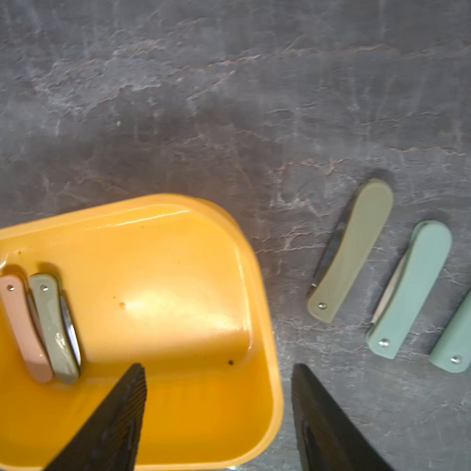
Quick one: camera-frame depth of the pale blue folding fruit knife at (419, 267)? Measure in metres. Somewhere near 0.176 m.
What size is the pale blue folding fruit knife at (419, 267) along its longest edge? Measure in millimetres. Somewhere around 96 mm.
